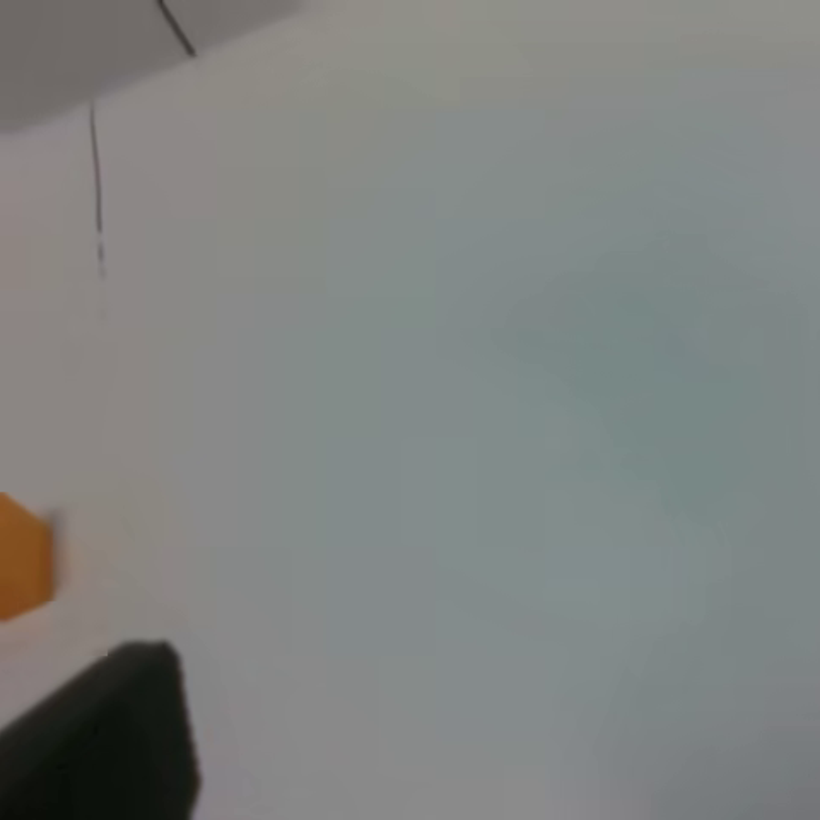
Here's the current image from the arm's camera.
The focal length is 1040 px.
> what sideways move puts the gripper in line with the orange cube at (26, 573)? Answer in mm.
left by 177 millimetres
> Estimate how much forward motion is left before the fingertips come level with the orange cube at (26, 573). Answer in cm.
around 22.2 centimetres
